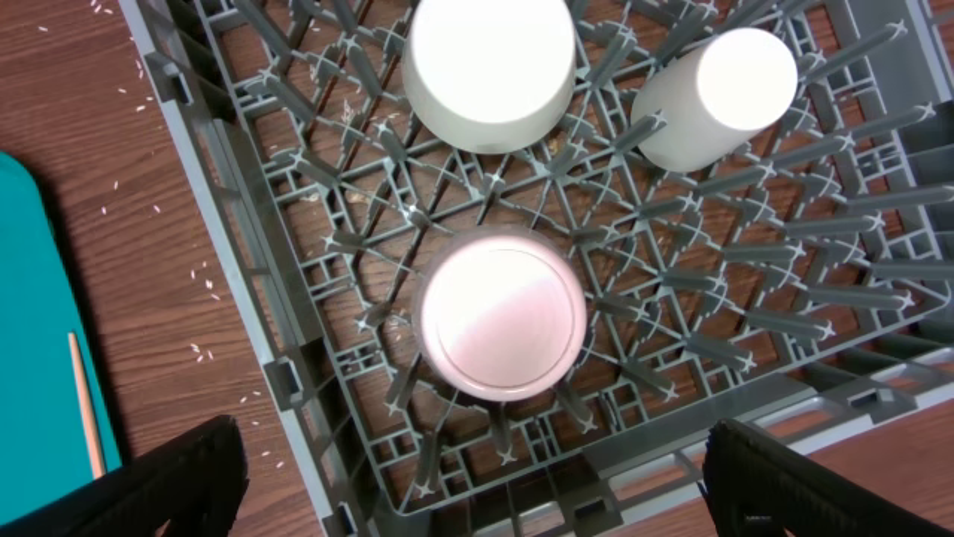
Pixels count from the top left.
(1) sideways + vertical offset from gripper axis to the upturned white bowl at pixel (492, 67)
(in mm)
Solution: right: 10; up: 60
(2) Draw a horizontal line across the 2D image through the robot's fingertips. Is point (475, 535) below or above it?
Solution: below
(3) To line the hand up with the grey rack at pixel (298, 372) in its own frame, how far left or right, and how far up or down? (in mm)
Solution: left: 110; down: 114
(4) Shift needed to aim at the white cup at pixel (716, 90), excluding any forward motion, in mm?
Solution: right: 131; up: 50
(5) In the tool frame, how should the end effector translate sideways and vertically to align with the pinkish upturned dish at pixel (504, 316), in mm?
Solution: right: 17; down: 73
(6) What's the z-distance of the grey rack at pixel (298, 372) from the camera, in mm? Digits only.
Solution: 302
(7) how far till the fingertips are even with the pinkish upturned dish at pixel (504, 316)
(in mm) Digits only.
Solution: 173
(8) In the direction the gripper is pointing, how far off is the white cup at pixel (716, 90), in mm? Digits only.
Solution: 206
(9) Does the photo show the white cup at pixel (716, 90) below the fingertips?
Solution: no
